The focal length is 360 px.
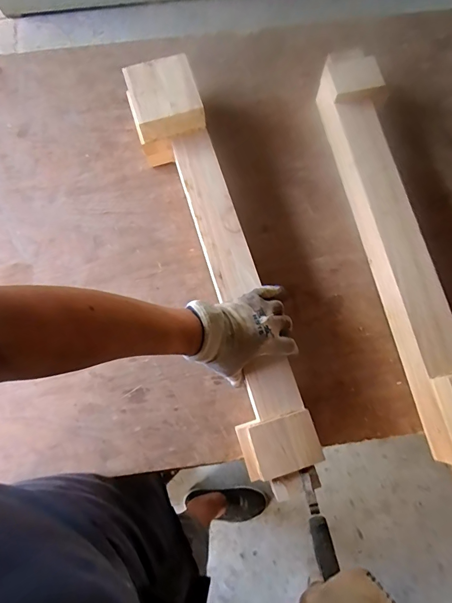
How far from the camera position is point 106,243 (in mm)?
634

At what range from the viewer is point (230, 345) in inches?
18.65

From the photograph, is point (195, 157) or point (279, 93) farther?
point (279, 93)

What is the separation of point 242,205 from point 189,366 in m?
0.29

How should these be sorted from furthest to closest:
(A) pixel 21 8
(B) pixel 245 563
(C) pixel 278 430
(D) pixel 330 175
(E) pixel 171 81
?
(A) pixel 21 8, (B) pixel 245 563, (D) pixel 330 175, (E) pixel 171 81, (C) pixel 278 430

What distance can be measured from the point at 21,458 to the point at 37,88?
2.179 feet

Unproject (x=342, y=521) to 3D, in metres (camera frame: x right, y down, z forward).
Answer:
(0.375, 0.710, 1.171)

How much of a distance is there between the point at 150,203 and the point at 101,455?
16.51 inches

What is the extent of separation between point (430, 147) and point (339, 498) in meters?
1.09

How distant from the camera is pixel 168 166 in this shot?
66.6 centimetres

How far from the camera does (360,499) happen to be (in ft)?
3.97

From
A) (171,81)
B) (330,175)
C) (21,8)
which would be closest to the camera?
(171,81)

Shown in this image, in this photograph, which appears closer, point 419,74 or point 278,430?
point 278,430

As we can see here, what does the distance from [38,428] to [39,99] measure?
603 mm

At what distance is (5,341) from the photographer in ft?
0.89

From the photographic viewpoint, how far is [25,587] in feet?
0.73

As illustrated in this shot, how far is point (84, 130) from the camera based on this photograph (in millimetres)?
683

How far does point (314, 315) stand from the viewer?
60.4 cm

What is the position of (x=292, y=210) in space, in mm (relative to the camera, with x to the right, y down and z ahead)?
(116, -157, 629)

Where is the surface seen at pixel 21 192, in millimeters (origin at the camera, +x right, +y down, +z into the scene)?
(-370, -197, 657)

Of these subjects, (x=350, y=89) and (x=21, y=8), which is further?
(x=21, y=8)

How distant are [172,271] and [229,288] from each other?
132 mm

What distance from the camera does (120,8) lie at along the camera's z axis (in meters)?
1.86
